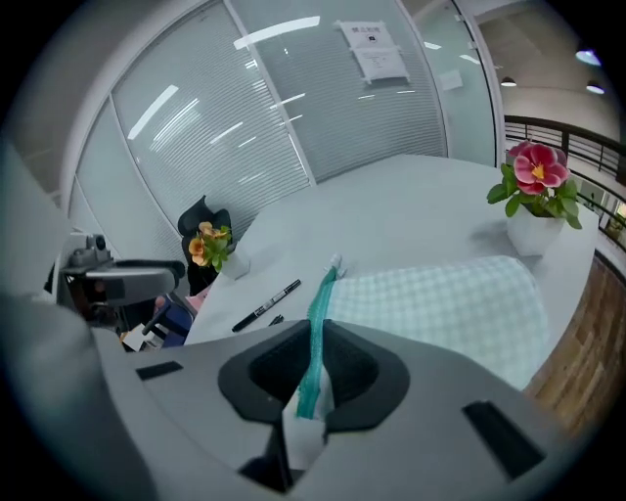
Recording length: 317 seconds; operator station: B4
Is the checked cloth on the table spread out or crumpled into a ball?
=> The checked cloth is spread out.
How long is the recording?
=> The recording is 317 seconds long.
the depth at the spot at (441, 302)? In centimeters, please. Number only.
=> 13
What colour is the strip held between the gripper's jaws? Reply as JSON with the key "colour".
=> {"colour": "teal"}
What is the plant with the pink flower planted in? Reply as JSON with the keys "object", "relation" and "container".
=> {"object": "plant with pink flower", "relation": "in", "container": "white pot"}
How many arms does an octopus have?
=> An octopus has eight arms.
